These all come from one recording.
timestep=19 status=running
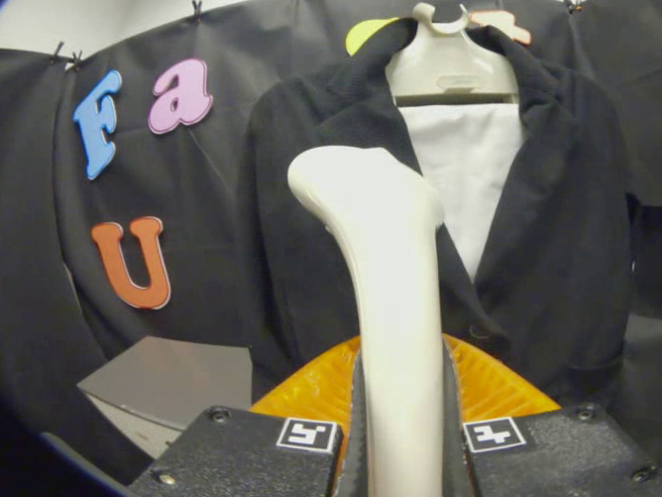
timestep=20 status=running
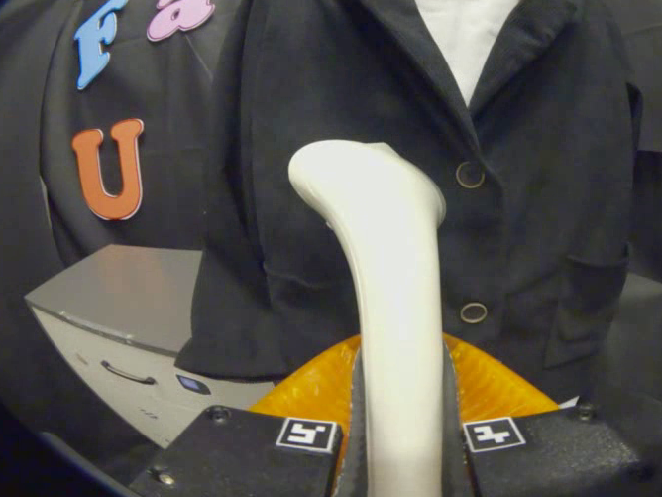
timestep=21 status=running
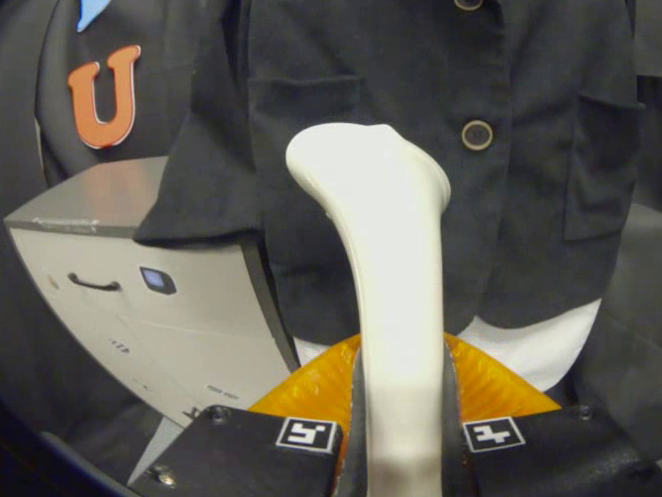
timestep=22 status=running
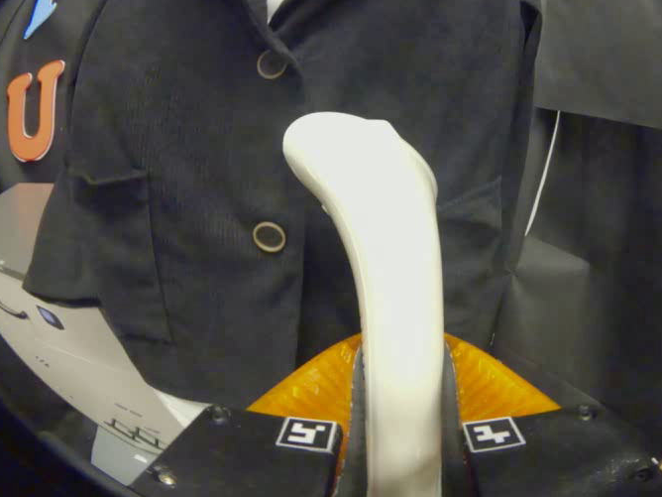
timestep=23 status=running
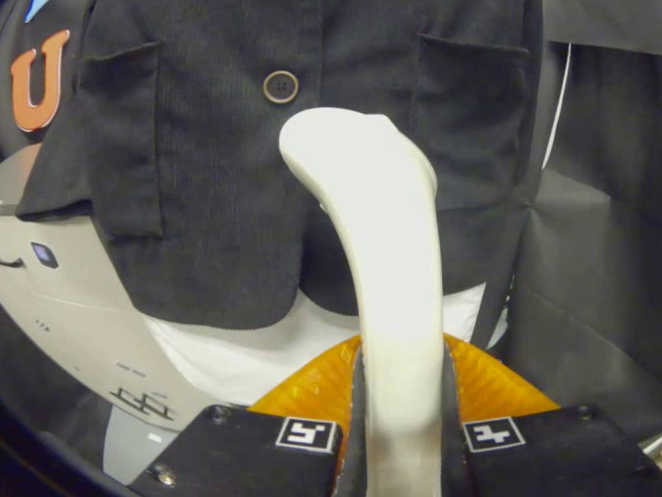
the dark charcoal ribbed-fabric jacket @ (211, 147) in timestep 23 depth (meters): 0.191
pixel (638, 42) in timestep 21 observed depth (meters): 0.305
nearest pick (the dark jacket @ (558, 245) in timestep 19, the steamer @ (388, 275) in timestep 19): steamer
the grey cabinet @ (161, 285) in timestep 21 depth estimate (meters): 0.327
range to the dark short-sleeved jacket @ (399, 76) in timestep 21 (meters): 0.186
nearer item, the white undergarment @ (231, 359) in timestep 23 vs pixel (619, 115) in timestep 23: white undergarment @ (231, 359) in timestep 23
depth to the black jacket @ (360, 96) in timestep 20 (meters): 0.209
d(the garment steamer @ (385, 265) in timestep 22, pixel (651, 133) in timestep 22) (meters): 0.680
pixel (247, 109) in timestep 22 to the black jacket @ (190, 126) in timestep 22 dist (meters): 0.041
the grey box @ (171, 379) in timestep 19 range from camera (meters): 0.497
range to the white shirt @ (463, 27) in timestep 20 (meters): 0.185
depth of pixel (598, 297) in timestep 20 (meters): 0.227
